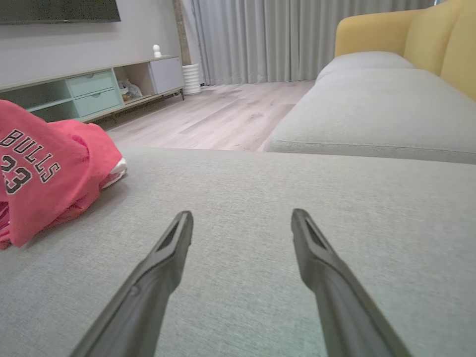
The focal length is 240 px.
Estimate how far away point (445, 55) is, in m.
1.143
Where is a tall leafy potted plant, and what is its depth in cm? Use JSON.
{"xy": [190, 68], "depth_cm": 305.2}
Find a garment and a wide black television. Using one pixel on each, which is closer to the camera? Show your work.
Garment: at (38, 165), depth ~ 26.7 cm
Wide black television: at (21, 15), depth ~ 163.6 cm
Comparison: 26.7 < 163.6
Answer: garment
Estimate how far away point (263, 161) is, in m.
0.396
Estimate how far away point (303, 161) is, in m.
0.382
